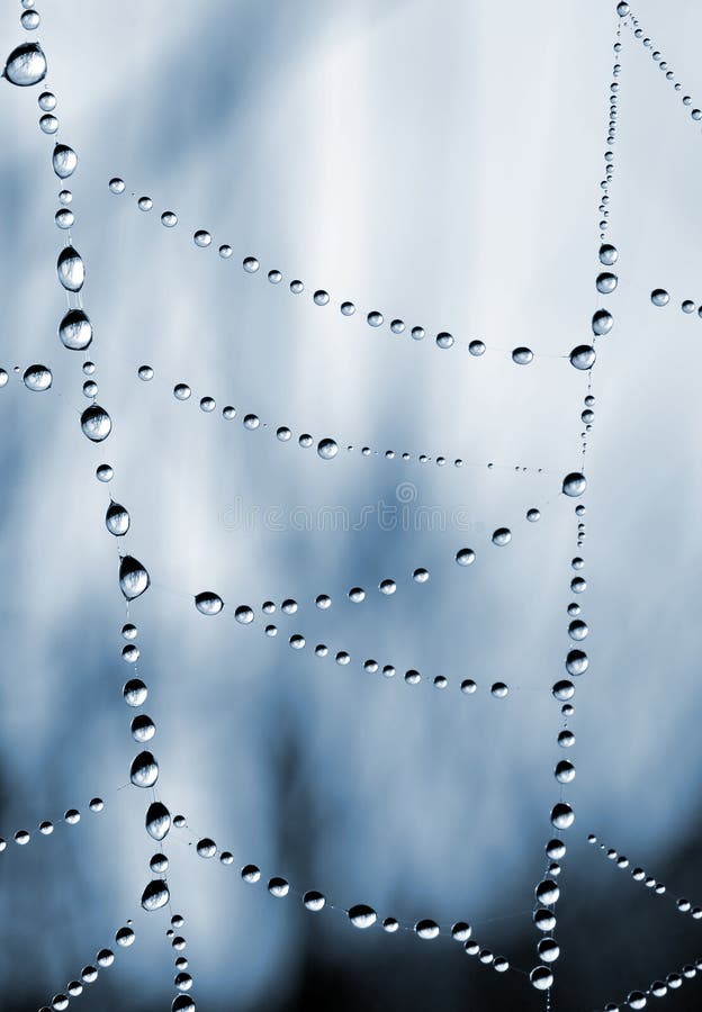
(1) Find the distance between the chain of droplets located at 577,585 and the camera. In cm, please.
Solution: 3.9cm
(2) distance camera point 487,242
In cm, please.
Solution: 3.8cm
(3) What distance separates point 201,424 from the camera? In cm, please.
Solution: 3.8cm
